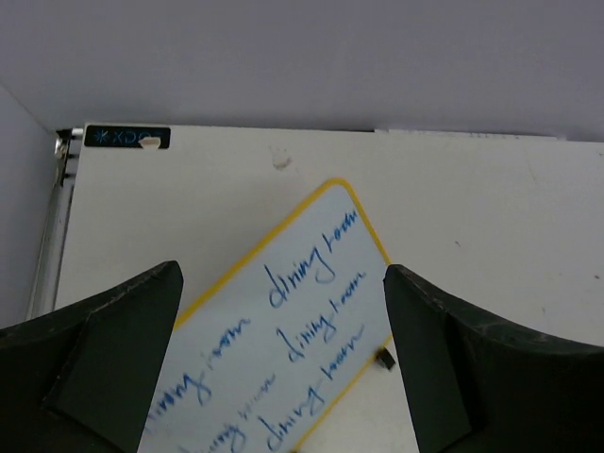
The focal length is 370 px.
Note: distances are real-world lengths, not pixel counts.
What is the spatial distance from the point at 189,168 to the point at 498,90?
0.422 metres

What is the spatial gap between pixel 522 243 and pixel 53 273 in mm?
620

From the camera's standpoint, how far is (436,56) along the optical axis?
420mm

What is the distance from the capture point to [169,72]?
0.429 m

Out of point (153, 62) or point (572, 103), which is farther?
point (572, 103)

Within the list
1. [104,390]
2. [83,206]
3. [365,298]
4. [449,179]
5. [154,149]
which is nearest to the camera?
[104,390]

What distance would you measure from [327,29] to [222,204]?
241 millimetres

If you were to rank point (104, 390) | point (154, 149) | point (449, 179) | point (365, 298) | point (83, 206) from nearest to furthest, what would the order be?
1. point (104, 390)
2. point (365, 298)
3. point (83, 206)
4. point (154, 149)
5. point (449, 179)

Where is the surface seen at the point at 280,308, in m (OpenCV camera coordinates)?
(-0.013, 0.071, 0.340)

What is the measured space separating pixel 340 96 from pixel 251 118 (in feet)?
0.419

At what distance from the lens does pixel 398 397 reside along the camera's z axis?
43.6cm

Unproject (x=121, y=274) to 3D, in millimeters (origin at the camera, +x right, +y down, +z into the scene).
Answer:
(-210, 53, 445)

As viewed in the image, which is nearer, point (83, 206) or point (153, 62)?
point (153, 62)

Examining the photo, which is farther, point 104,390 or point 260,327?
point 260,327

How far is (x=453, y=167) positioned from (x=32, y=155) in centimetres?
57.7

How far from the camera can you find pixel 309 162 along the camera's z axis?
1.702 ft

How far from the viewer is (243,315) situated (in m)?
0.321

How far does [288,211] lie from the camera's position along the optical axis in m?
0.493

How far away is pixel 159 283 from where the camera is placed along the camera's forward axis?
0.128m

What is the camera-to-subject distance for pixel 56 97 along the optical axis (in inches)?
17.94

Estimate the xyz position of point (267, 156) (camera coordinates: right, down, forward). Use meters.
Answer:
(-0.038, -0.103, 0.515)

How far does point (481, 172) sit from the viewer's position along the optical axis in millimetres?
546

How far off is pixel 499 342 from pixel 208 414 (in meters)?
0.313
